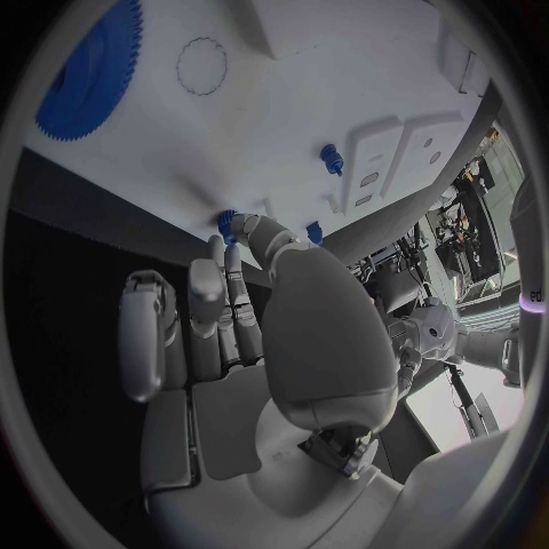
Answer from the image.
<question>How far from the camera would you say the spot at pixel (x=389, y=227) is?</question>
<answer>35.2 centimeters</answer>
<question>Please tell me the depth of the spot at pixel (x=344, y=244) as seen from the camera.</question>
<answer>34.3 centimeters</answer>
<question>Which object, the spot at pixel (x=381, y=175) or the spot at pixel (x=243, y=110), has more distance to the camera?</question>
<answer>the spot at pixel (x=381, y=175)</answer>
<question>How far into the scene is the spot at pixel (x=347, y=150), counting from the camera?</question>
<answer>10.6 centimeters</answer>
<question>distance camera the spot at pixel (x=378, y=166)</question>
<answer>12.0 centimeters</answer>
